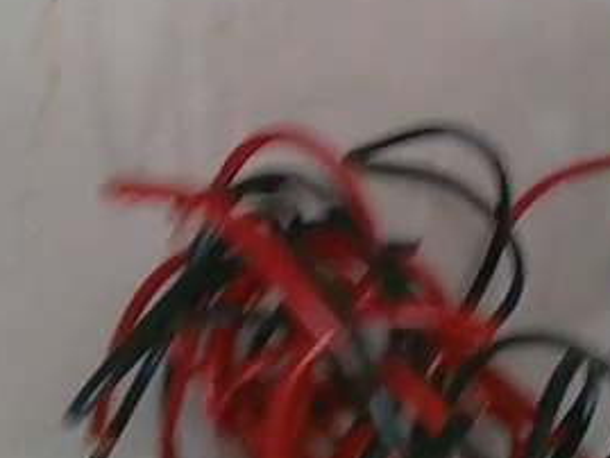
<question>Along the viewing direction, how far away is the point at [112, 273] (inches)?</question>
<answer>8 inches.</answer>
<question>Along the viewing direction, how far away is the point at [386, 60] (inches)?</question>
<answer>9 inches.</answer>
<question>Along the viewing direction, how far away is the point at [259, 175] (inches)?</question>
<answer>9 inches.</answer>
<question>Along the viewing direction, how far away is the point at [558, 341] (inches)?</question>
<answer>9 inches.</answer>
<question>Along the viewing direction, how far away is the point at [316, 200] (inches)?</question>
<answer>9 inches.</answer>
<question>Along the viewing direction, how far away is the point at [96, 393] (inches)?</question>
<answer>7 inches.</answer>
